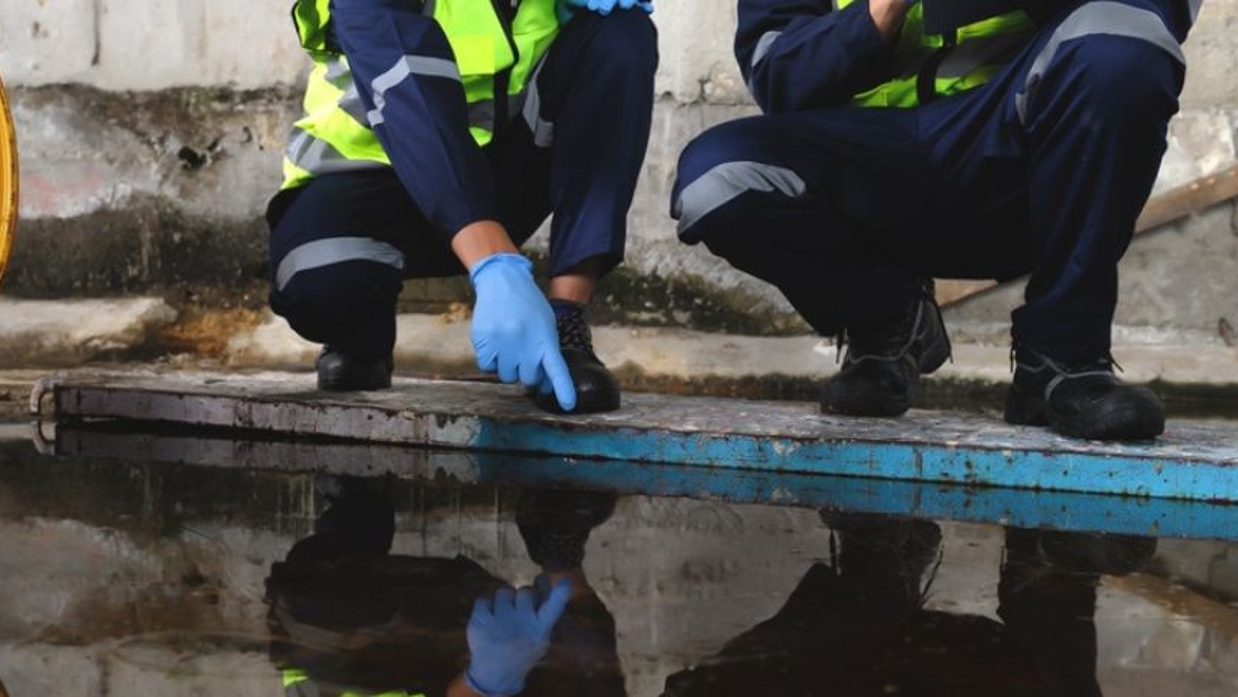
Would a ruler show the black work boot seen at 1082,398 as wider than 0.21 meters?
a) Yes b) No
b)
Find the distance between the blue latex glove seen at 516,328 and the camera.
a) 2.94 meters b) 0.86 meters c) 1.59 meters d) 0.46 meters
a)
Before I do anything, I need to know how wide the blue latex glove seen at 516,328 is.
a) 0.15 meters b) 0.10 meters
b)
